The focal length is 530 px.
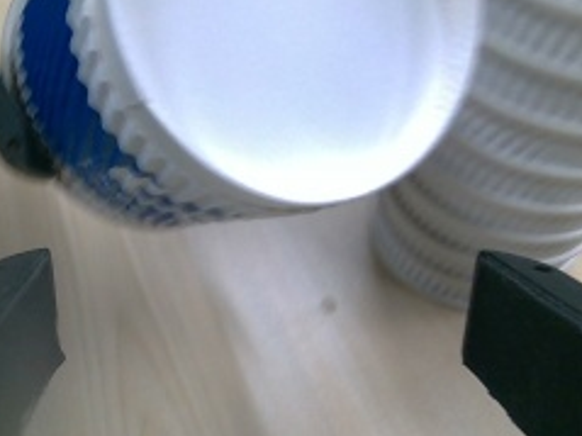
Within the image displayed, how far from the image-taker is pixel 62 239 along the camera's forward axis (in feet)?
0.728

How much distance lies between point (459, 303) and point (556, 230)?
4.6 centimetres

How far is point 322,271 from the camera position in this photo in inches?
8.75

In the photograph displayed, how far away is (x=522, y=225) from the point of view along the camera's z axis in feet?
0.581

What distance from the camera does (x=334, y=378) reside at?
19.4 centimetres

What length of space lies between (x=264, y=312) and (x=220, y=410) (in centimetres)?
4.2

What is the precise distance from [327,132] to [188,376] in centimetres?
13.7

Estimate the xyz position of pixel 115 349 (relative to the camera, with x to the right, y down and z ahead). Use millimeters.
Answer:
(-67, 50, 193)

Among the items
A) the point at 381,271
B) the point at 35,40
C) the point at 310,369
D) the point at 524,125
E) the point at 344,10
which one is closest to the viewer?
the point at 344,10

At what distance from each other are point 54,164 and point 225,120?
2.53 inches

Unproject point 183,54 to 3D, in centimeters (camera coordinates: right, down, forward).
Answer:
(-1.5, -2.2, 7.1)

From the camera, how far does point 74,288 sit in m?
0.208

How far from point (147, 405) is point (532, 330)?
0.456 ft

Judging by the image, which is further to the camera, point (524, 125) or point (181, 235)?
point (181, 235)

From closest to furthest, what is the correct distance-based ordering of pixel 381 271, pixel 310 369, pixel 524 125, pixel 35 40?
pixel 35 40
pixel 524 125
pixel 310 369
pixel 381 271

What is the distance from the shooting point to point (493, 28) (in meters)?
0.141

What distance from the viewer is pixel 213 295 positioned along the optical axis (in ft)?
0.693

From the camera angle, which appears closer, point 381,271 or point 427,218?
point 427,218

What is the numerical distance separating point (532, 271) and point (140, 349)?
0.146 metres

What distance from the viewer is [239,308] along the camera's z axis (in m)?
0.208

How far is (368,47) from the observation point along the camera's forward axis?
84mm

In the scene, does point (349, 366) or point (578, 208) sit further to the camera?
point (349, 366)

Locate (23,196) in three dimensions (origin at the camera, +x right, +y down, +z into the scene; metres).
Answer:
(-0.127, -0.011, 0.235)
